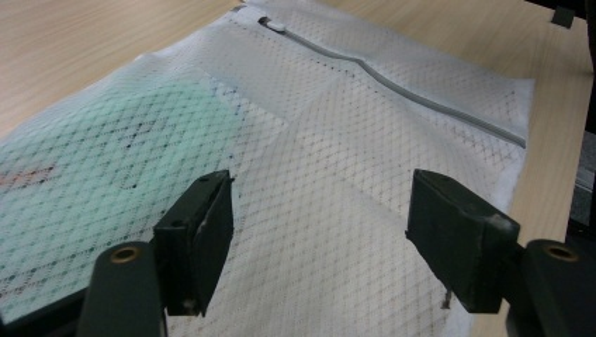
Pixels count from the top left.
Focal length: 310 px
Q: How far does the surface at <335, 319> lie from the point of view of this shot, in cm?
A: 15.4 centimeters
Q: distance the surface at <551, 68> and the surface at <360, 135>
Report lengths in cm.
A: 23.4 centimeters
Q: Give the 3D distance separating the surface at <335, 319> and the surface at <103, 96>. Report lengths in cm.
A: 20.2 centimeters
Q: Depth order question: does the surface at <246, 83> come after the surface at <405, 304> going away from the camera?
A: Yes
